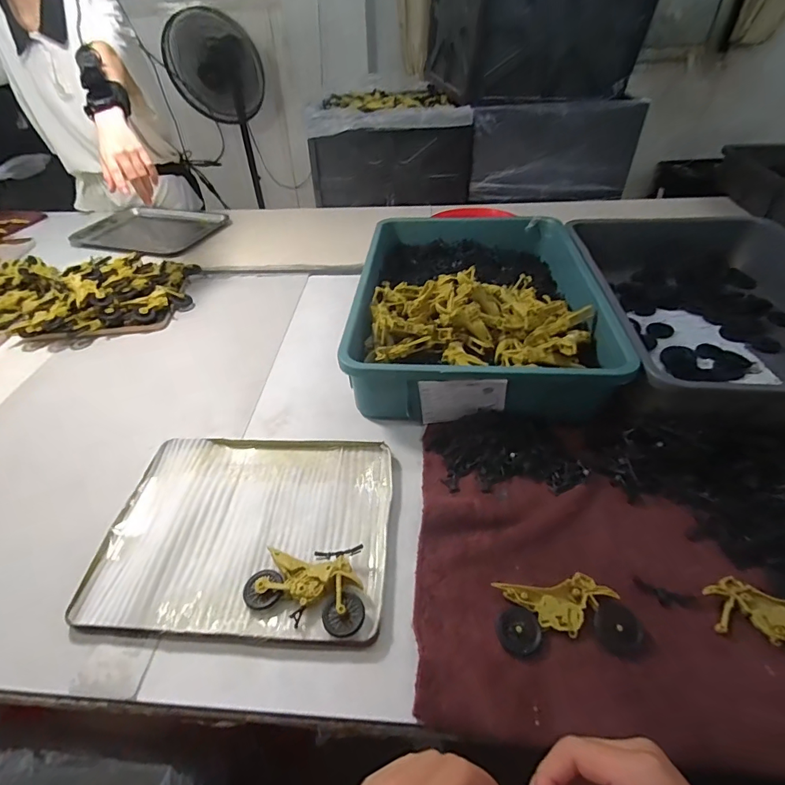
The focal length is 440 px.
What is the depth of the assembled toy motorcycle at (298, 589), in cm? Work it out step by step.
Endpoints: (243, 589), (363, 589)
Real span ≈ 11.5 cm
Span in pixels = 363 - 243 = 120 px
Depth = focal length * real span / span in pixels = 440 * 11.5 / 120 = 42.2 cm
